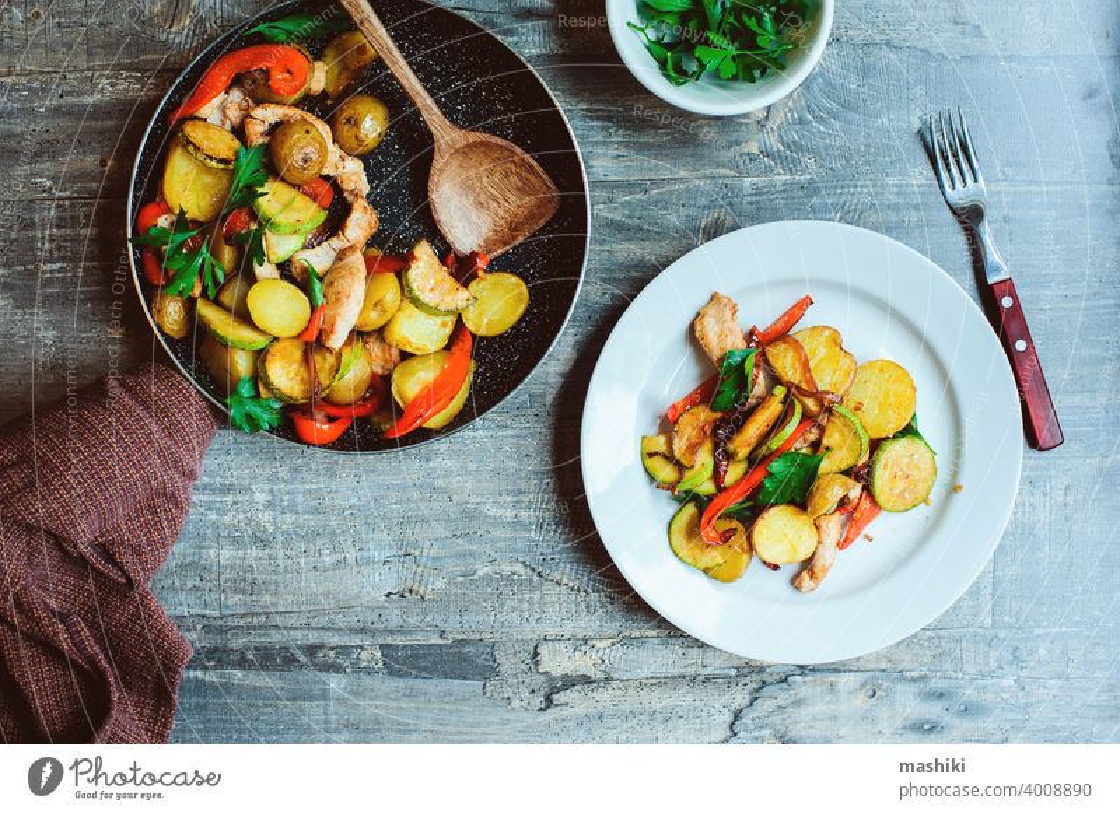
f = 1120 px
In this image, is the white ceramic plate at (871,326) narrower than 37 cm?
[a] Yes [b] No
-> [a]
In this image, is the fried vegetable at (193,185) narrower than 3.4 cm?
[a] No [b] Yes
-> [a]
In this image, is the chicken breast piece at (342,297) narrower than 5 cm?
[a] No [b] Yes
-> [b]
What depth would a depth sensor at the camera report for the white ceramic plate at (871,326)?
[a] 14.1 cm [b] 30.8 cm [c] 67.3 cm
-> [c]
